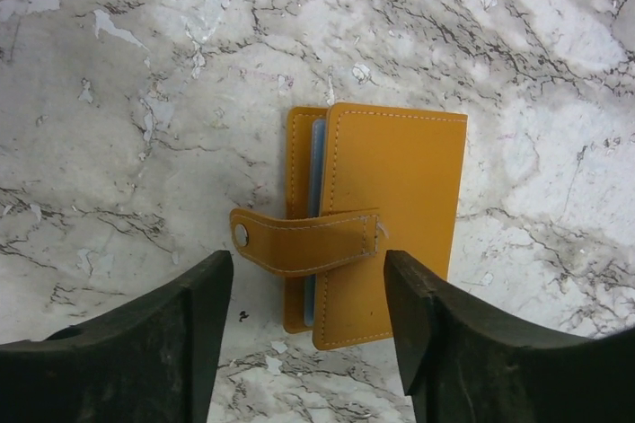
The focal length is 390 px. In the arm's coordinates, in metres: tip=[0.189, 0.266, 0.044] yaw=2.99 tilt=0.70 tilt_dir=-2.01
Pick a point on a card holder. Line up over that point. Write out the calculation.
Card holder: pixel (394, 148)
Spot straight below the gripper: (307, 255)
Gap right in the image ≈ 0.038 m
Gap up in the image ≈ 0.040 m
Image right, in the arm's axes = (cos(yaw), sin(yaw)) = (cos(2.99), sin(2.99)) = (-0.989, 0.151)
Image up, in the arm's axes = (-sin(yaw), cos(yaw)) = (-0.151, -0.989)
Move = gap right × image right + gap up × image up = 0.038 × (-0.989, 0.151) + 0.040 × (-0.151, -0.989) = (-0.044, -0.034) m
Goal = tip + move = (0.189, 0.266) + (-0.044, -0.034) = (0.145, 0.232) m
Distance to move = √((-0.044)² + (-0.034)²) = 0.056 m
Lined up already (within 0.02 m)? 0.056 ≥ 0.02, so no
